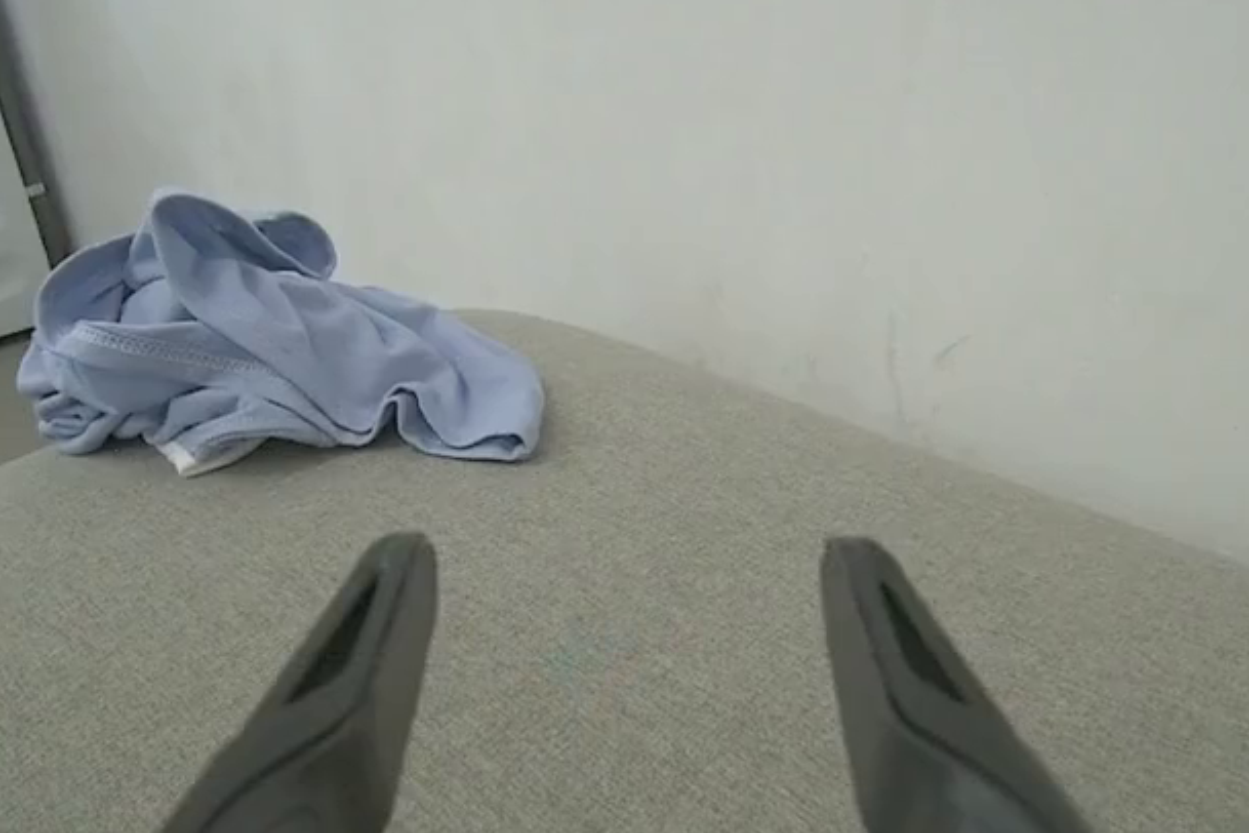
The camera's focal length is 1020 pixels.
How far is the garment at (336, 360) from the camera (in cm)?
46.2
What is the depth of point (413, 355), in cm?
49.1
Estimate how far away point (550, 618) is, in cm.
34.6
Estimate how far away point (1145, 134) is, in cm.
46.8
